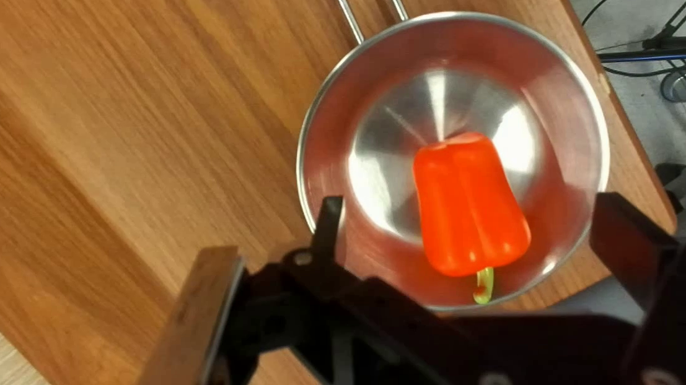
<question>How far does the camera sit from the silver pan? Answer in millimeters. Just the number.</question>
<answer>221</answer>
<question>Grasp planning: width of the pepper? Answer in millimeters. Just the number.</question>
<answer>44</answer>
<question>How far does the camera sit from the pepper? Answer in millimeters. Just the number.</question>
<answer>193</answer>
